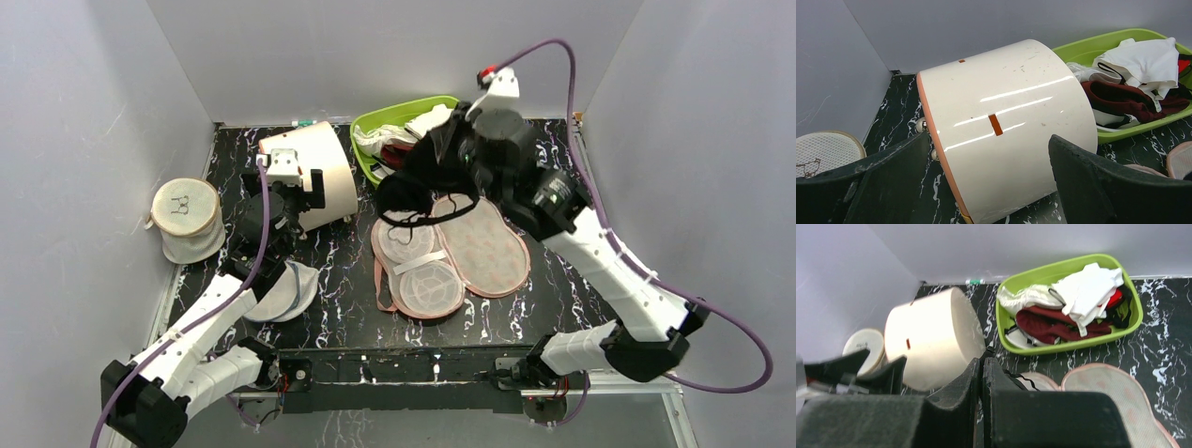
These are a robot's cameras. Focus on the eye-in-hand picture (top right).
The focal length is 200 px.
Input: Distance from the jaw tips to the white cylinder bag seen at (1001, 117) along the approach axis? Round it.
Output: 5 centimetres
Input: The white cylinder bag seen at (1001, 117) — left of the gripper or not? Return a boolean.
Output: false
